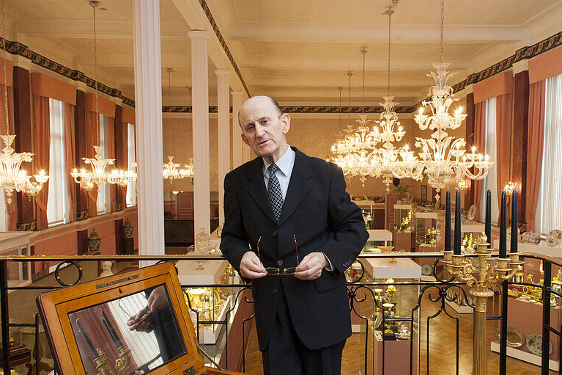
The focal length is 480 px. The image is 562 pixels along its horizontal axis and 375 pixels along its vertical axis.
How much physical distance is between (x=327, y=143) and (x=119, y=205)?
8561 millimetres

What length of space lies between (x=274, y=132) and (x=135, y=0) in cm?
318

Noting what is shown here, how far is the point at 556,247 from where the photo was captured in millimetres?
7221

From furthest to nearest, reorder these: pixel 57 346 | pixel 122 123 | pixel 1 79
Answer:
pixel 122 123 → pixel 1 79 → pixel 57 346

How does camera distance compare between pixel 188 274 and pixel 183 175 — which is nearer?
pixel 188 274

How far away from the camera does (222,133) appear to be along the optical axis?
1012 cm

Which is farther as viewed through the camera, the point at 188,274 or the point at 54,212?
the point at 54,212

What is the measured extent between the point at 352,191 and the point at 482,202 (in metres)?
7.69

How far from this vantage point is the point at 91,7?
325 inches

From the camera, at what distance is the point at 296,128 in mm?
19215

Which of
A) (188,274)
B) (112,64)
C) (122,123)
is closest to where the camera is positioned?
(188,274)

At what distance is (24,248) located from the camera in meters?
8.04

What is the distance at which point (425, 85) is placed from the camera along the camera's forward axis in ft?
51.0

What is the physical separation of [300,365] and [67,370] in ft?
2.77

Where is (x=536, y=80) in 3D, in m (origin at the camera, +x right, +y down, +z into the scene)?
(4.81, -2.01, 8.84)

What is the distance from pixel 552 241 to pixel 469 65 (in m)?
6.45

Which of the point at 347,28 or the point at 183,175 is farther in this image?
the point at 183,175

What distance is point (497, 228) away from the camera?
1074 centimetres

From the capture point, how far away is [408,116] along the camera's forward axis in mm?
18938

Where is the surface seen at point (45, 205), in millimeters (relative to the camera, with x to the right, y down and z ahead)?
(-4692, 361, 9681)

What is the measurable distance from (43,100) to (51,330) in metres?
9.59

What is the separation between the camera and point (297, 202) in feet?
5.82

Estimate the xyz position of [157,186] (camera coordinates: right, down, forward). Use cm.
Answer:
(-113, -1, 442)
